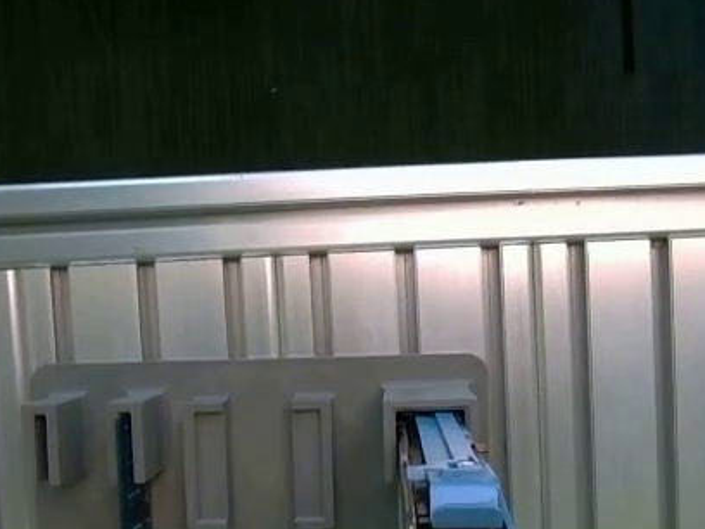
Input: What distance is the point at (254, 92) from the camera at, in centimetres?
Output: 114.5
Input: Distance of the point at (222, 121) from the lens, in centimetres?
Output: 114.5
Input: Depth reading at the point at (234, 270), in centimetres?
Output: 32.2
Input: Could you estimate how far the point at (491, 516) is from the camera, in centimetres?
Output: 15.0
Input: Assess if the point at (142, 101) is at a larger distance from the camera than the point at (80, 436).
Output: Yes.
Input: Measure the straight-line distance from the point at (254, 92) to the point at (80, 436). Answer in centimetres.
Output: 90.7
